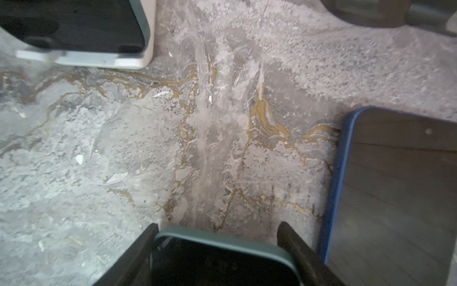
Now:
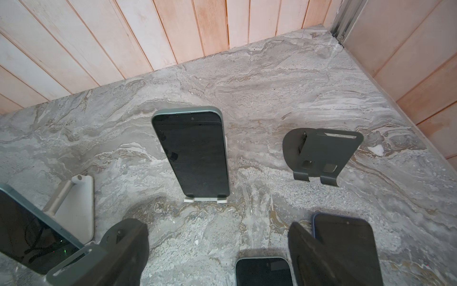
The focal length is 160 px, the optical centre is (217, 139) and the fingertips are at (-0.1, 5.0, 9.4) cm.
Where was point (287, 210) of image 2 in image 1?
[294, 100]
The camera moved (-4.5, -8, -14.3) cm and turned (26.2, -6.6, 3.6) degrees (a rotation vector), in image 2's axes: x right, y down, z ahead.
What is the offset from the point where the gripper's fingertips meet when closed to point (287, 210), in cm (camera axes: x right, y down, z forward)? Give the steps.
In image 1: (294, 100)
Lens distortion: small, but non-square pixels can throw off triangulation
Depth ~ 23.9 cm
Right of the camera ~ 10.6 cm
Down from the camera ~ 9.9 cm
Offset = (right, down, depth) - fingertips = (10.6, 9.9, 23.9) - (-0.1, 5.0, 9.4) = (10.7, 4.9, 14.5) cm
Between the fingers? no
